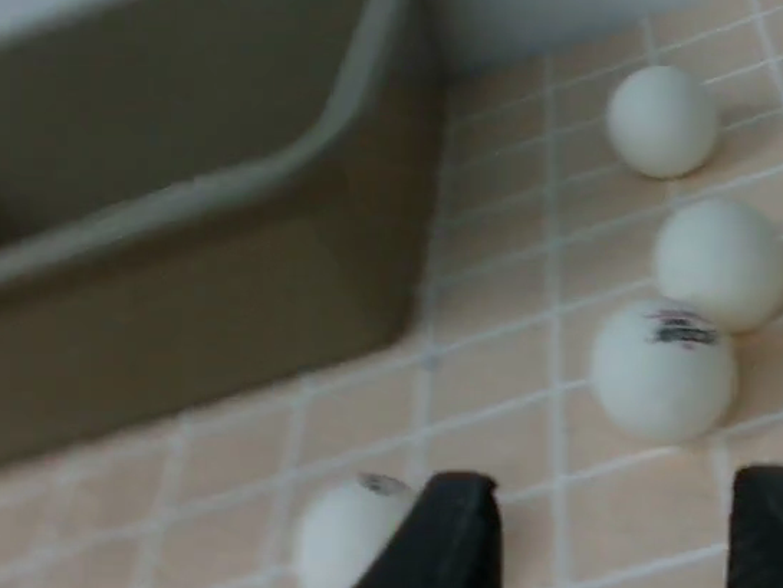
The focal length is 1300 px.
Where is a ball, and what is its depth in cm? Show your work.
Location: (663, 112)
Edges: (662, 66), (662, 177)
Size in the image = 177 - 66 = 111 px
True size: about 3.9 cm
Depth = focal length * true size / size in the image = 1300 * 3.9 / 111 = 45.7 cm
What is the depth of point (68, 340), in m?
0.443
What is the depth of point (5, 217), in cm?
63.8
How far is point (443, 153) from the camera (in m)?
0.562
